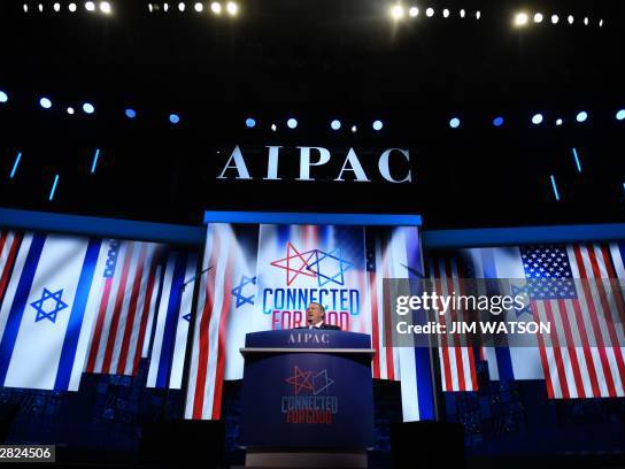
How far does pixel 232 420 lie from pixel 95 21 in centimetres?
522

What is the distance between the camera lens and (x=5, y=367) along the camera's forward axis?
5594 mm

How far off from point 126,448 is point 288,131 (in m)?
4.34

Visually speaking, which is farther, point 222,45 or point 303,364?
point 222,45

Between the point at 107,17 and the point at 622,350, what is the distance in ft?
24.5

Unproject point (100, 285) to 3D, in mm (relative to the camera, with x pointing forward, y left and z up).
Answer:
(6201, 2890, -698)

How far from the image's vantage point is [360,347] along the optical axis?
3.12 meters

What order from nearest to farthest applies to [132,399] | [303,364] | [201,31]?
1. [303,364]
2. [201,31]
3. [132,399]

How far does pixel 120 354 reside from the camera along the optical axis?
19.3 feet

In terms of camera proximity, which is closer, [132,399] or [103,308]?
[103,308]

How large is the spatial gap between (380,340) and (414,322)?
50cm

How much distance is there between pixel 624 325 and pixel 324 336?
16.0 feet

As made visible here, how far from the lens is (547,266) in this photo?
631 cm

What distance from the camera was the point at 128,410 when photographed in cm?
1031

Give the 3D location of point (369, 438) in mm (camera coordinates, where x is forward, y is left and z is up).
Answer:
(2858, -361, -1294)

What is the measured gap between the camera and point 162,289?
6.40m

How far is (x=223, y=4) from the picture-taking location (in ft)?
16.8

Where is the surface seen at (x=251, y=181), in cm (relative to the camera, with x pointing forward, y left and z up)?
(605, 82, 71)

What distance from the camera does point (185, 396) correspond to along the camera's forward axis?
17.7ft

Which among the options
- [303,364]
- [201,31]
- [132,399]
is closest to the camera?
[303,364]

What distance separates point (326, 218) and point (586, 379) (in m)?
3.93

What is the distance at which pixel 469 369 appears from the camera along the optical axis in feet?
19.5

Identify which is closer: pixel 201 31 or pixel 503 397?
pixel 201 31
